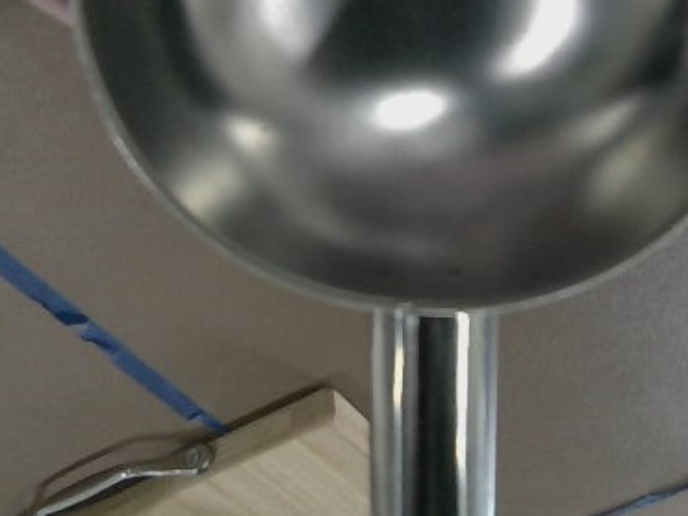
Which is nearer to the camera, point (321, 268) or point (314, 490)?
point (321, 268)

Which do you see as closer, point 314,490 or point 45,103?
point 45,103

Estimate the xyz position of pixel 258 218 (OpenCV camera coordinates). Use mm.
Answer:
(-11, -5, 112)

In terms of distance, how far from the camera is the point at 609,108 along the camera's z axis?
111 millimetres

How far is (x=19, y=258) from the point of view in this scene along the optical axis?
0.998 feet

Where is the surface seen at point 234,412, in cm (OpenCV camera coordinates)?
(-4.7, 6.6, 37.5)

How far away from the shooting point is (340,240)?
110mm

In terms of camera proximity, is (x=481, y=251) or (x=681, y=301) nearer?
(x=481, y=251)

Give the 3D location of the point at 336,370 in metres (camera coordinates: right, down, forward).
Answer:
(-0.003, 0.046, 0.361)

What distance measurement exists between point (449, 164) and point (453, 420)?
0.034 m

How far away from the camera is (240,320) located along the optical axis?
0.336 meters

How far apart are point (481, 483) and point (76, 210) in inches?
8.83

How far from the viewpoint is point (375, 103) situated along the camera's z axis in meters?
0.112

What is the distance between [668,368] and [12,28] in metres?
0.296

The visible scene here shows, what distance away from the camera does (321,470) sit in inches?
14.96

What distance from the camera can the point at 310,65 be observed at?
0.113 m

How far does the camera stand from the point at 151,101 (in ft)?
0.365

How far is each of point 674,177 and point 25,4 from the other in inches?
7.63

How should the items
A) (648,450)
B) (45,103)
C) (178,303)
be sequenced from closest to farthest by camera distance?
1. (45,103)
2. (178,303)
3. (648,450)

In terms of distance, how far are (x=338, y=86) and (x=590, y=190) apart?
0.036m

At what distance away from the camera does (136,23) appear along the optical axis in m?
0.111

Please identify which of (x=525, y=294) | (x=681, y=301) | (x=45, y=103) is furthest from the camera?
(x=681, y=301)
